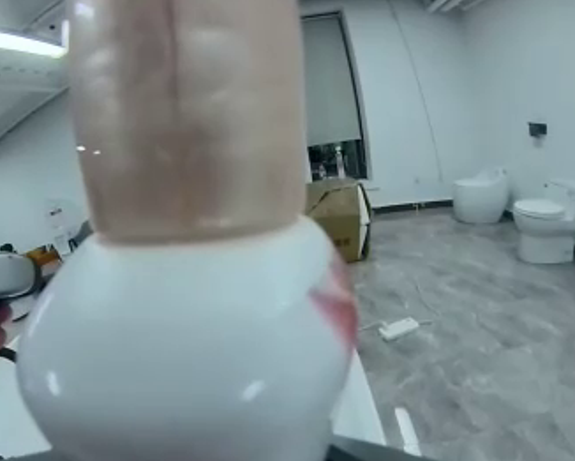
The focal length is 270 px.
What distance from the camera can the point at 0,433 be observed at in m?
0.47

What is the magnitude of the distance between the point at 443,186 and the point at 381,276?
219.8 centimetres

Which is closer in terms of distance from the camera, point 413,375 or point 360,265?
point 413,375

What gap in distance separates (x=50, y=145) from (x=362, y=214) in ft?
14.62

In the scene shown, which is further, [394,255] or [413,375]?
[394,255]

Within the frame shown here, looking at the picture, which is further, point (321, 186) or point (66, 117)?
point (66, 117)

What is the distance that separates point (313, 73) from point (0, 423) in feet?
13.94

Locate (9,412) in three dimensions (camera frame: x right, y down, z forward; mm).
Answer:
(-1152, 700, 556)

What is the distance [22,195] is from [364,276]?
528.2 cm

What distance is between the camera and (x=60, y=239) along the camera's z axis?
11.073 feet

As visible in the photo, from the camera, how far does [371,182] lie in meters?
3.61

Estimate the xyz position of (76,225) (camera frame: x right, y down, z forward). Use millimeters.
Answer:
(-3322, -264, 3521)

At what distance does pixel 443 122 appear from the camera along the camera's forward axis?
332.0 cm

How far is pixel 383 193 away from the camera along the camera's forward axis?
3623 millimetres

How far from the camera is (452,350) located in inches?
48.30

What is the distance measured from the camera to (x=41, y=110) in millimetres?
3031

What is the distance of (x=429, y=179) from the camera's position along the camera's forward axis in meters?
3.51

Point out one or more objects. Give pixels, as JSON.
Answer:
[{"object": "bottle", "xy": [186, 325]}]
